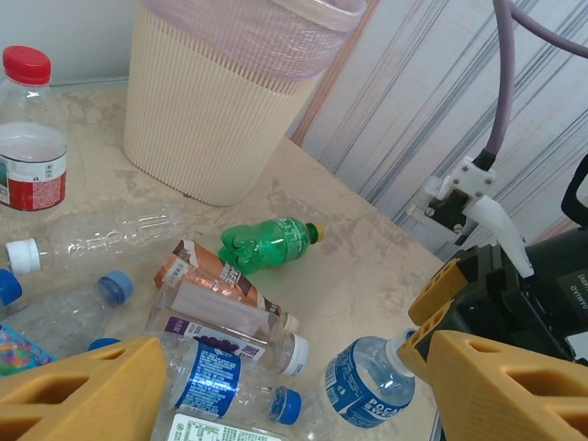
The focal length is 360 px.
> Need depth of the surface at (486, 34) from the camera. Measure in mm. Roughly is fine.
592 millimetres
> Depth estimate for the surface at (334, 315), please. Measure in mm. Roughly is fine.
480 millimetres
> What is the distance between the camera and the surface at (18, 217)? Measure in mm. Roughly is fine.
373 millimetres
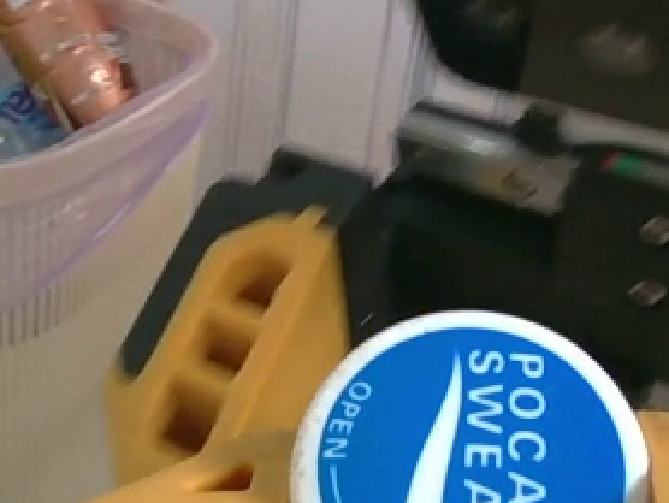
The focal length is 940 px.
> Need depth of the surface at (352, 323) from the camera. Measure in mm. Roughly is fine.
172 millimetres
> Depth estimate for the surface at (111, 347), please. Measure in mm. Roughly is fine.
524 millimetres
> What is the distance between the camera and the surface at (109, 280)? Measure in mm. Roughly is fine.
489 millimetres
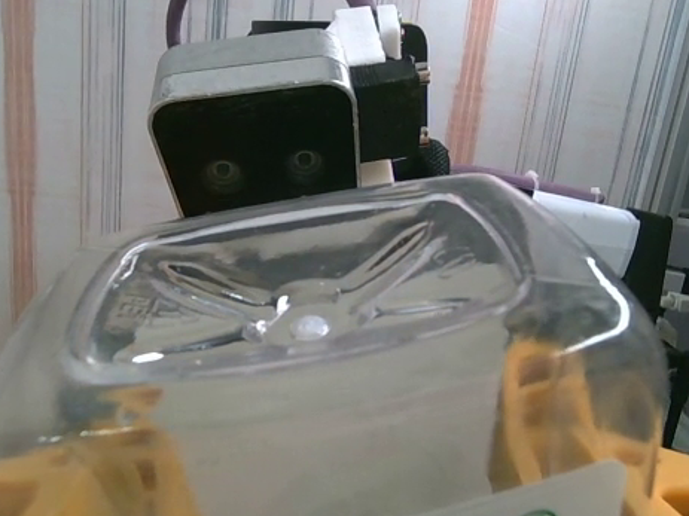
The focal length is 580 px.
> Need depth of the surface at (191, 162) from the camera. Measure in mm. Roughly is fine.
131 millimetres
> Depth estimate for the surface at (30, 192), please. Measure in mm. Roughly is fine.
705 millimetres
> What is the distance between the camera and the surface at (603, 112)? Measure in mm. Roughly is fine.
693 millimetres
